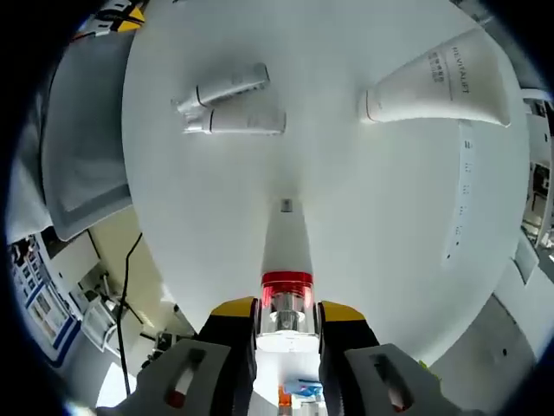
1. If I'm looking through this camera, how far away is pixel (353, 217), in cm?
About 24.0 centimeters from the camera.
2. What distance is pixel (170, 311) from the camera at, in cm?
That's 161.6 centimeters.
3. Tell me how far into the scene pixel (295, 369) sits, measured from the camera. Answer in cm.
Depth: 43.7 centimeters.
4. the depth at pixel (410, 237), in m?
Roughly 0.253 meters from the viewpoint.
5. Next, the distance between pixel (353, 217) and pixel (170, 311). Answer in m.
Approximately 2.295 meters.
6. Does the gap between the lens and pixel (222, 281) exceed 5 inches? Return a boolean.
true
